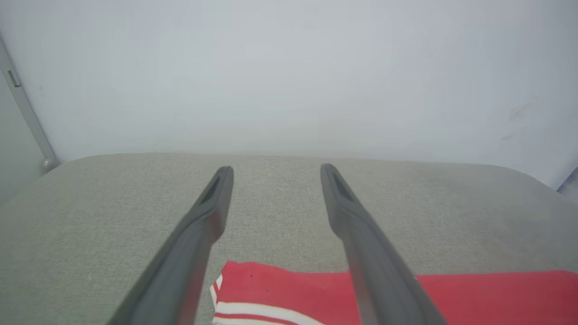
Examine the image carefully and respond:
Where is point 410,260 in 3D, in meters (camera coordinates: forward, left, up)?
(0.269, -0.152, -0.130)

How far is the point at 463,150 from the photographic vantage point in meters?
0.723

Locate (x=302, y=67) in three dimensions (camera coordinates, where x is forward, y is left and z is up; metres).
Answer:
(0.531, -0.037, 0.210)

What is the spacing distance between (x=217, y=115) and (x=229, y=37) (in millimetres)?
186

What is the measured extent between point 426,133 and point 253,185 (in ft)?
1.902

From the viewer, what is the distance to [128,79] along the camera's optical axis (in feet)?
1.648

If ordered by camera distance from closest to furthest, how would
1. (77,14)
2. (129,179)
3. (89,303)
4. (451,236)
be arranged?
(89,303), (451,236), (129,179), (77,14)

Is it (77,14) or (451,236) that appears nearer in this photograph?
(451,236)

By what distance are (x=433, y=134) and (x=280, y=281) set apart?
66.8 centimetres

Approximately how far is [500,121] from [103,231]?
40.02 inches

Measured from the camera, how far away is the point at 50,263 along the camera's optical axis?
0.223m

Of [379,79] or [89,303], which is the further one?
[379,79]

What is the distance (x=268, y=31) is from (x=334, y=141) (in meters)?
0.332

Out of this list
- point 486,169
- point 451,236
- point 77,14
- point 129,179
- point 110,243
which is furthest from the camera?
point 486,169

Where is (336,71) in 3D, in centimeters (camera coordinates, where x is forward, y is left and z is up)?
(54.5, -12.0, 20.6)

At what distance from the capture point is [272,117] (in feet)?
1.926

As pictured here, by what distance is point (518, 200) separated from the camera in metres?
0.412

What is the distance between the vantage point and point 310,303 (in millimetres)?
211

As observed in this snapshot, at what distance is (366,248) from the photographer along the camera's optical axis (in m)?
0.065

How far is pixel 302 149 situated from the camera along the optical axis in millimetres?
647

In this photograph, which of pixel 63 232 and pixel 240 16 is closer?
pixel 63 232

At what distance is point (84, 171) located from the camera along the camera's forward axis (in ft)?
1.226

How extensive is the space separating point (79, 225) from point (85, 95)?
1.310ft
